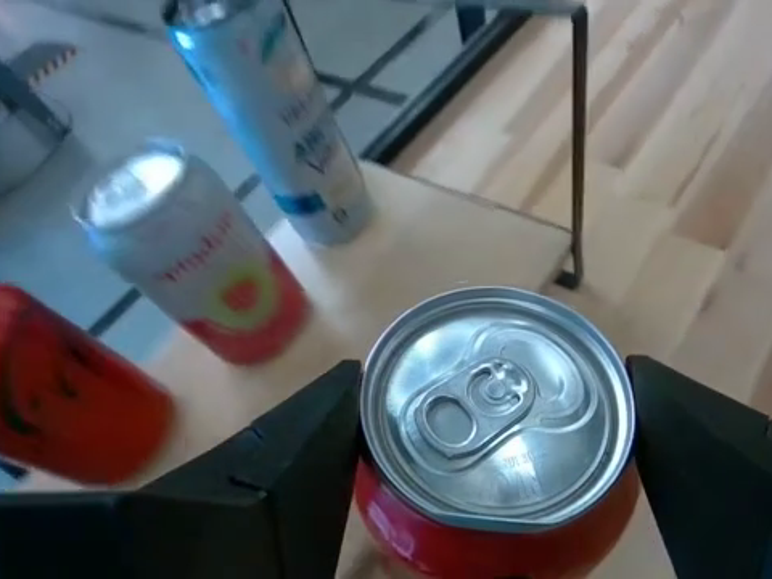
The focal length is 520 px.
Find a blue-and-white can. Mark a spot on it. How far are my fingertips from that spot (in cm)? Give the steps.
Where the fingertips would meet: pixel (494, 385), depth: about 11.0 cm
Blue-and-white can: pixel (237, 42), depth: about 23.8 cm
Ahead = object depth - fingertip depth = 23.8 - 11.0 = 12.8 cm
Right of the fingertips: about -10.6 cm
Down from the fingertips: about -13.5 cm
Straight-line distance = sqrt(ahead^2 + right^2 + down^2) = sqrt(12.8^2 + (-10.6)^2 + (-13.5)^2) = 21.4 cm
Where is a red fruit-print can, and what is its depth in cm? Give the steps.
Position in the image: (41, 396)
Opposite edges: (10, 458), (60, 317)
Size in the image = sqrt((60 - 10)^2 + (458 - 317)^2) = 150 px
True size: about 6.4 cm
Depth = focal length * true size / size in the image = 520 * 6.4 / 150 = 22.2 cm
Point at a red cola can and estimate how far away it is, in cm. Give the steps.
Position in the image: (497, 480)
Opposite edges: (365, 433), (632, 433)
Size in the image = 632 - 365 = 267 px
True size: about 4.9 cm
Depth = focal length * true size / size in the image = 520 * 4.9 / 267 = 9.5 cm
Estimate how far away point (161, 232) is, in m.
0.221
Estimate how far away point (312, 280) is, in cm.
33.8
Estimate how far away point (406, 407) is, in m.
0.101
